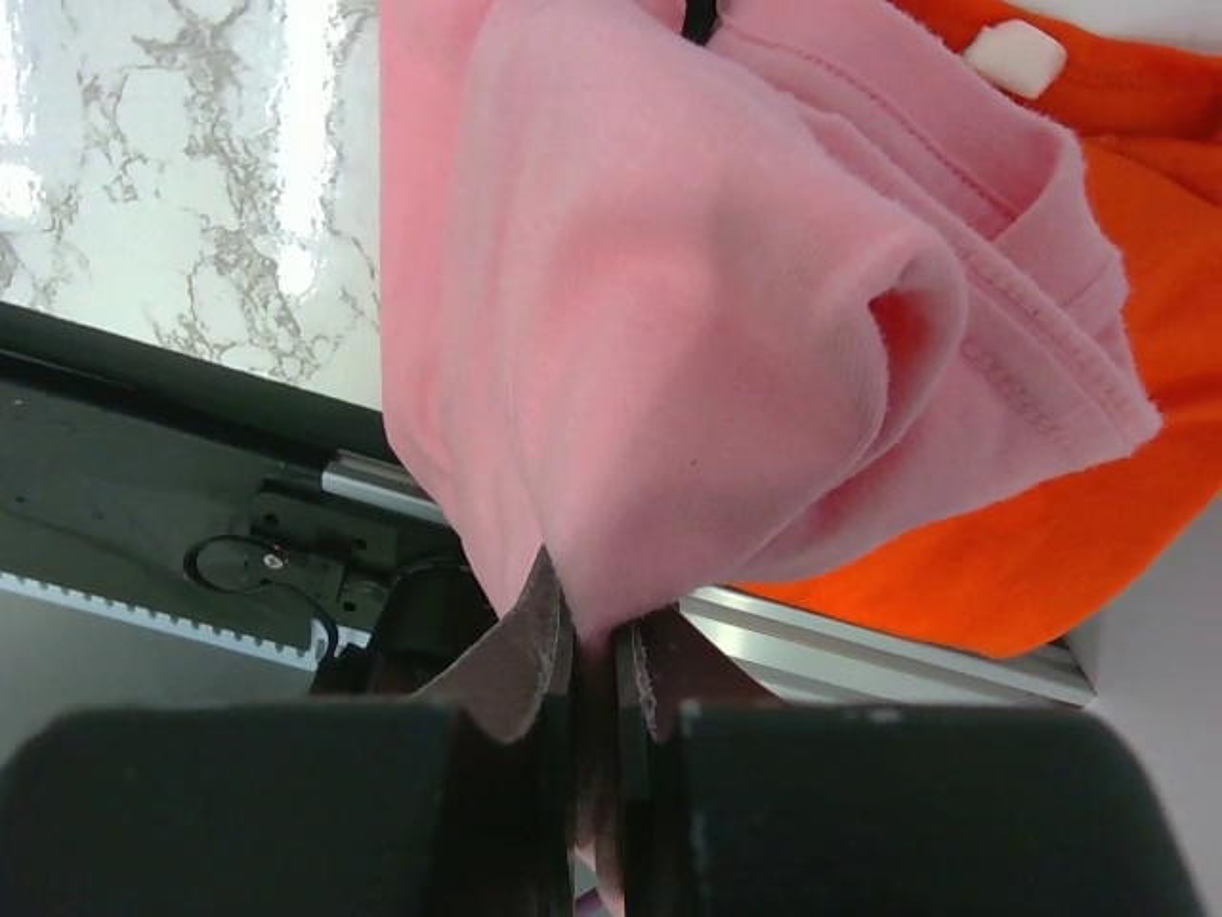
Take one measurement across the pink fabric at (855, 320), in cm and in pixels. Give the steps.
Actual span ≈ 17.5 cm
Edges: (382, 320), (1119, 320)
Span in the image = 1119 − 382 = 737 px
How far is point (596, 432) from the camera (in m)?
0.106
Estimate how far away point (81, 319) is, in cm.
29.7
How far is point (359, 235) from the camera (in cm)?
27.2
